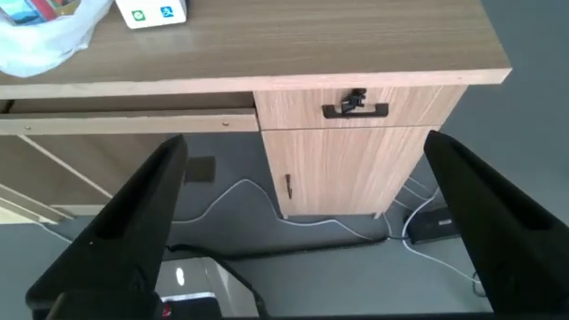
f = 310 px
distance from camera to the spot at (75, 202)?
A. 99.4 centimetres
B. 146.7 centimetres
A
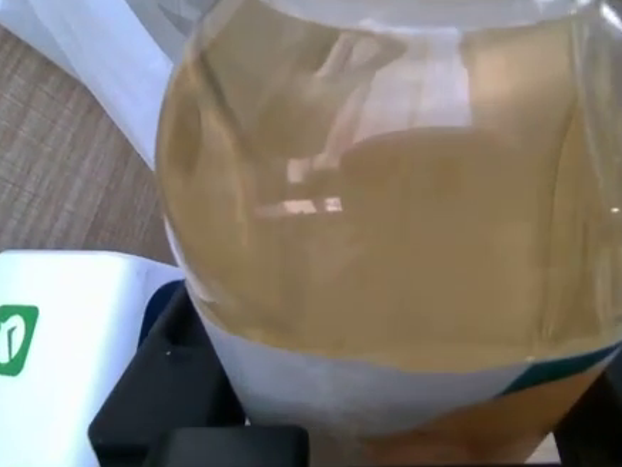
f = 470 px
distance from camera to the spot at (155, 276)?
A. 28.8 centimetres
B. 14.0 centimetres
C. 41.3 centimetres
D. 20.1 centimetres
B
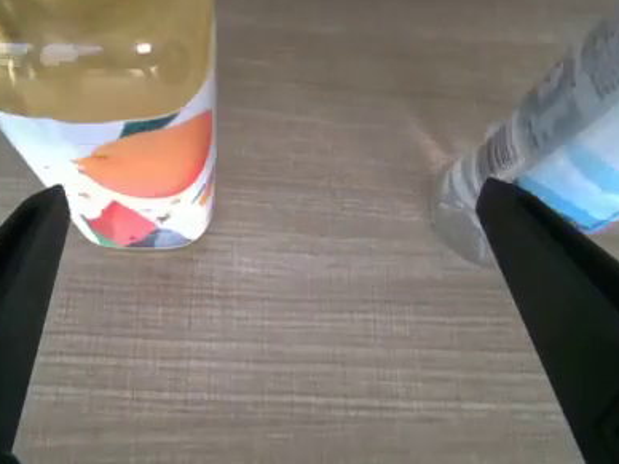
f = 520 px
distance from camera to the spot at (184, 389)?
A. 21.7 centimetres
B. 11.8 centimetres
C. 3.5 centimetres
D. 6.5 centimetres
A
